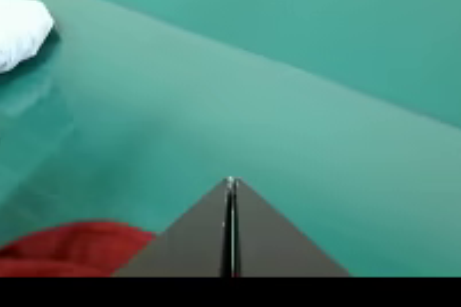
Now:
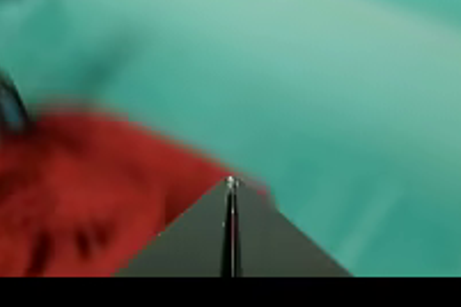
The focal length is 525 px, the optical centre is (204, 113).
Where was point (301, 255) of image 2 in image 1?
on the gripper
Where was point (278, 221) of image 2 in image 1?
on the gripper
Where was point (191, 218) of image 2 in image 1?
on the gripper
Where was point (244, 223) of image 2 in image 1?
on the gripper
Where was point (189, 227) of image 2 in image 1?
on the gripper
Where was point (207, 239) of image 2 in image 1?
on the gripper
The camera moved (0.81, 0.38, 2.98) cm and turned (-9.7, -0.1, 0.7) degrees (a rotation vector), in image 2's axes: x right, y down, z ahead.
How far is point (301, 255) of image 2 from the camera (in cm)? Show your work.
Same point in image 1: it moves with the camera, so can't triangulate
Estimated depth ~ 11.2 cm
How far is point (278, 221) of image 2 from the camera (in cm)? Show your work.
Same point in image 1: it moves with the camera, so can't triangulate
Estimated depth ~ 13.0 cm
